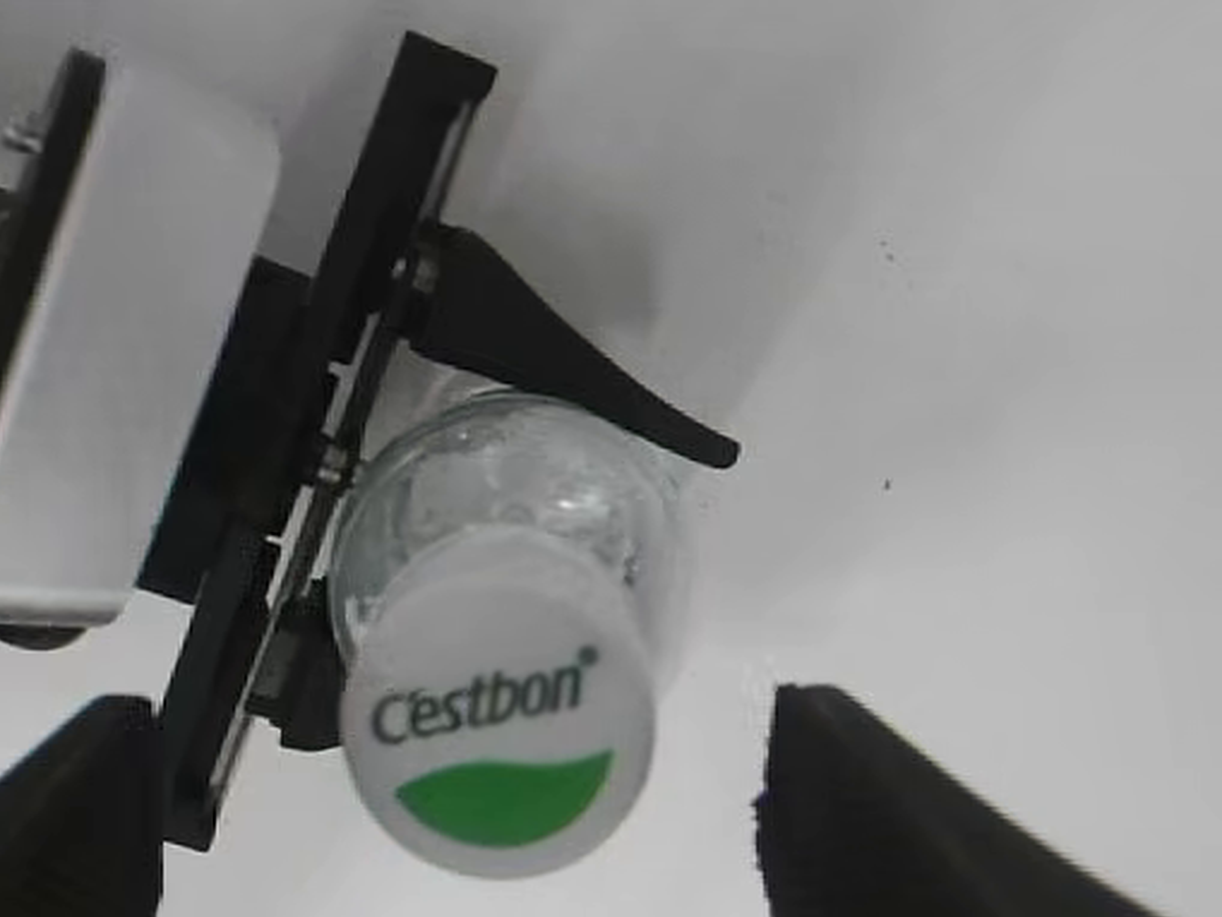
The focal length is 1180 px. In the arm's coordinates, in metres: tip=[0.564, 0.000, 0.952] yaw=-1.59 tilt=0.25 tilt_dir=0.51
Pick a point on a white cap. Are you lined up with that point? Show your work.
White cap: at (500, 709)
Going straight down, the gripper lands at: (465, 780)
Error right in the image ≈ 0.004 m
Error up in the image ≈ 0.010 m
Image right, in the arm's axes = (cos(yaw), sin(yaw)) = (cos(-1.59), sin(-1.59)) = (-0.019, -1.000)
Image up, in the arm's axes = (-sin(yaw), cos(yaw)) = (1.000, -0.019)
Move = error right × image right + error up × image up = 0.004 × (-0.019, -1.000) + 0.010 × (1.000, -0.019) = (0.010, -0.004) m
Goal = tip + move = (0.564, 0.000) + (0.010, -0.004) = (0.574, -0.004) m
Length of the move = √(0.010² + (-0.004)²) = 0.011 m
Lined up (within 0.02 m)? 0.011 < 0.02, so yes
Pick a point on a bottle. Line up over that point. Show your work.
Bottle: at (505, 586)
Going straight down, the gripper lands at: (465, 780)
Error right in the image ≈ 0.004 m
Error up in the image ≈ 0.021 m
Image right, in the arm's axes = (cos(yaw), sin(yaw)) = (cos(-1.59), sin(-1.59)) = (-0.019, -1.000)
Image up, in the arm's axes = (-sin(yaw), cos(yaw)) = (1.000, -0.019)
Move = error right × image right + error up × image up = 0.004 × (-0.019, -1.000) + 0.021 × (1.000, -0.019) = (0.021, -0.004) m
Goal = tip + move = (0.564, 0.000) + (0.021, -0.004) = (0.585, -0.004) m
Length of the move = √(0.021² + (-0.004)²) = 0.021 m
Lined up before moving (within 0.02 m)? 0.021 ≥ 0.02, so no
